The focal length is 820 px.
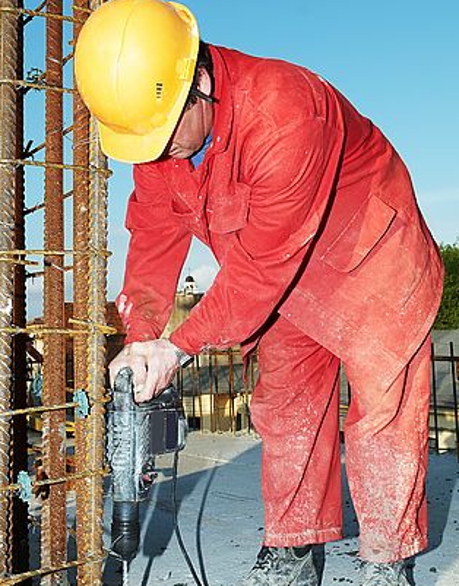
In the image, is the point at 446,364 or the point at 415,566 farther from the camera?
the point at 446,364

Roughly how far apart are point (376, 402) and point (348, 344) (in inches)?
8.8

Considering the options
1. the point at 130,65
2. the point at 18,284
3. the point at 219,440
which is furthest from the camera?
the point at 219,440

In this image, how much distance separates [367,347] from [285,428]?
53cm

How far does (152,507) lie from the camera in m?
4.30

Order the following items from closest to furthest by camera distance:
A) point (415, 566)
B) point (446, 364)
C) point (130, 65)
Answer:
point (130, 65)
point (415, 566)
point (446, 364)

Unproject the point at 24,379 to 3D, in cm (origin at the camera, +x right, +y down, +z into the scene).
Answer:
(-67, 28, 270)

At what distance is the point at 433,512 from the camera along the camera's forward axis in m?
4.06

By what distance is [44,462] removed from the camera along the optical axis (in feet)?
9.01

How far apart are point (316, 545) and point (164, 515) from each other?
0.95 metres

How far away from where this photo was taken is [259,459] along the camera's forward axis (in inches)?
221

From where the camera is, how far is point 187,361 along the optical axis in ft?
7.64

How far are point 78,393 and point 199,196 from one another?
0.71 metres

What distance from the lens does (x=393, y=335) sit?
2722 millimetres

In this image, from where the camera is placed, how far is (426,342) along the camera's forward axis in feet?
9.32

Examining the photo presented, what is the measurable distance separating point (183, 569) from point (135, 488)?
1.06 meters

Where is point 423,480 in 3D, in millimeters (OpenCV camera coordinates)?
(683, 659, 2824)

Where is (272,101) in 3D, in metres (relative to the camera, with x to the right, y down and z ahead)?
(0.12, -0.53, 2.31)

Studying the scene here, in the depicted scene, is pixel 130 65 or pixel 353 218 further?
pixel 353 218

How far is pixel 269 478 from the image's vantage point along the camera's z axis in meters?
3.05

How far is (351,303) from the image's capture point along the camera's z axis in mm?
2722

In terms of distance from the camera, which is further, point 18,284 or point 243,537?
point 243,537

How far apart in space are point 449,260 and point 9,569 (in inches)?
1487
